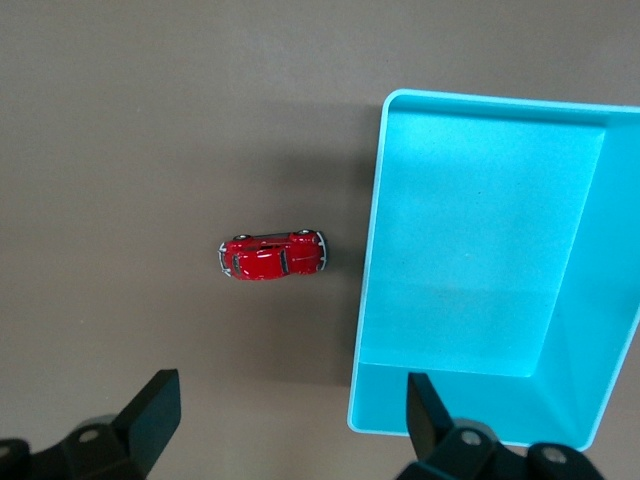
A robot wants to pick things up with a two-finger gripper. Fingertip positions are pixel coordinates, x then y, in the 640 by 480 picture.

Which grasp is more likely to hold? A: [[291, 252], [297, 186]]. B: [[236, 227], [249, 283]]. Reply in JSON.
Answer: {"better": "B", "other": "finger_hits_object"}

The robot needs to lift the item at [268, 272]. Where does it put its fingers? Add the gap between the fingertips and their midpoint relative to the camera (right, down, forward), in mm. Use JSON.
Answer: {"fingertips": [[252, 283], [289, 221]], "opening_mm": 84, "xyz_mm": [-56, 13, 421]}

